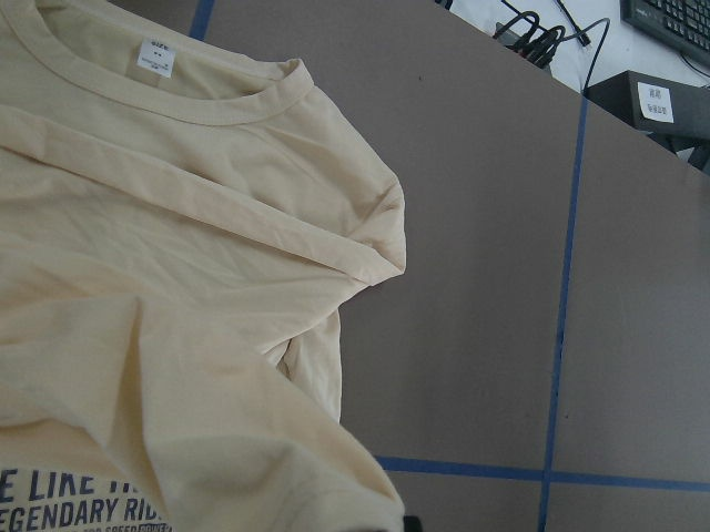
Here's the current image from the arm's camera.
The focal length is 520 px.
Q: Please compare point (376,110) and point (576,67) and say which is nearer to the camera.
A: point (376,110)
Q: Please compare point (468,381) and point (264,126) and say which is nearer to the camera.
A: point (264,126)
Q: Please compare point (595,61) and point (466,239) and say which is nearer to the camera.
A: point (466,239)
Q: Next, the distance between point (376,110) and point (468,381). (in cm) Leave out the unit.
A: 24.5
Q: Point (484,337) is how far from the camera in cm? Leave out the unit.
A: 46.4
